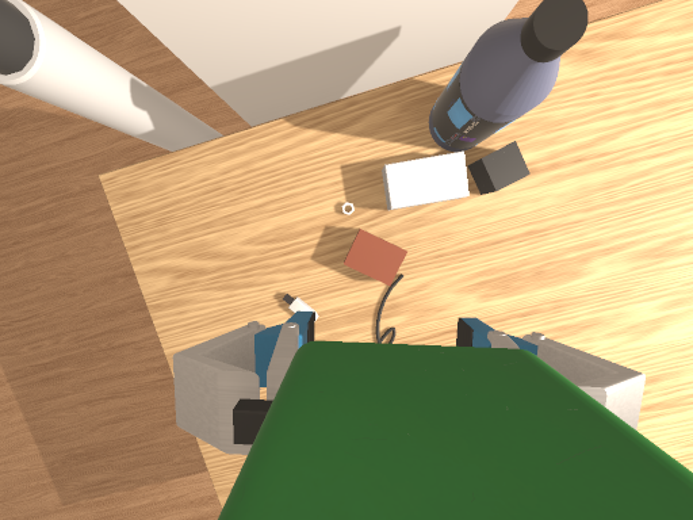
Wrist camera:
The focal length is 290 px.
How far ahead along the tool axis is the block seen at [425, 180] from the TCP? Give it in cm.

The approach depth from the fingertips to the block seen at [425, 180] is about 16.9 cm.

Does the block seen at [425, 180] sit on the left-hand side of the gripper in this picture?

No

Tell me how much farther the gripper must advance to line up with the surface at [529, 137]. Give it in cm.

The approach depth from the fingertips to the surface at [529, 137] is about 20.3 cm.

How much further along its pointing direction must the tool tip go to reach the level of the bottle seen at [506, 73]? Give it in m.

The forward distance from the fingertips along the tool axis to the bottle seen at [506, 73] is 0.070 m.

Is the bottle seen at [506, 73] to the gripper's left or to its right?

Aligning the TCP with the bottle seen at [506, 73] requires a shift to the right.

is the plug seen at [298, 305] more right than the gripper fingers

No

